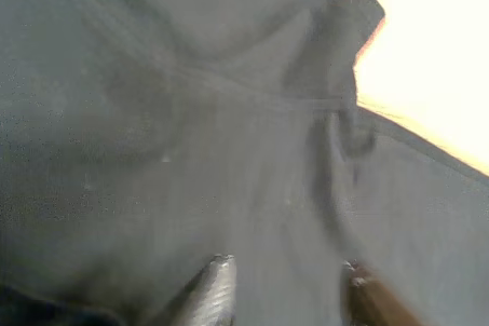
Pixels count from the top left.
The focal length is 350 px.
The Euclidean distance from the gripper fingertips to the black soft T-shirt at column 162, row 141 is 0.107 m.
